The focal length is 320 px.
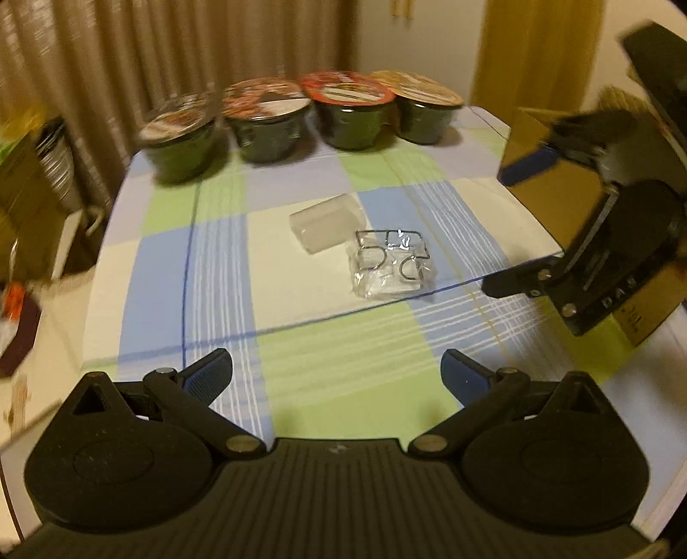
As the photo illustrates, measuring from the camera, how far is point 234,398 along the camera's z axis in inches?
9.38

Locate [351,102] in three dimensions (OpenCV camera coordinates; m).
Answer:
(0.019, -0.241, 0.404)

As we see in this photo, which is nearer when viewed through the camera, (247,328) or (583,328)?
(583,328)

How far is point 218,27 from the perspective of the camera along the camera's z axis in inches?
37.18

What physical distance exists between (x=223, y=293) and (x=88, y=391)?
24.1 centimetres

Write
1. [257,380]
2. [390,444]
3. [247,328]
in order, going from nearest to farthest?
[390,444]
[257,380]
[247,328]

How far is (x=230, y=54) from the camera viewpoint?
107.4cm

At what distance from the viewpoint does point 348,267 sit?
12.97 inches

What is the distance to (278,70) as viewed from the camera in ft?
3.852

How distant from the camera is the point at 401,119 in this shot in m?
0.482

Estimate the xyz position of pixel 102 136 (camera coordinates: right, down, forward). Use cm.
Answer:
(-105.8, -62.2, 105.0)

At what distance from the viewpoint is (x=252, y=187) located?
16.47 inches

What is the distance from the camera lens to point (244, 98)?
422mm

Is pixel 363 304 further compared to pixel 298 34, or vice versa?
pixel 298 34

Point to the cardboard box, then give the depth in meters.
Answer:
[554,181], 0.331 meters

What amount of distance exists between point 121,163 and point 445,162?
1.389 metres

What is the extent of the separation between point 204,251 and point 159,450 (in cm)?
31.7

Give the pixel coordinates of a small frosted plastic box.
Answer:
(326, 228)

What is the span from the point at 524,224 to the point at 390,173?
0.205 metres
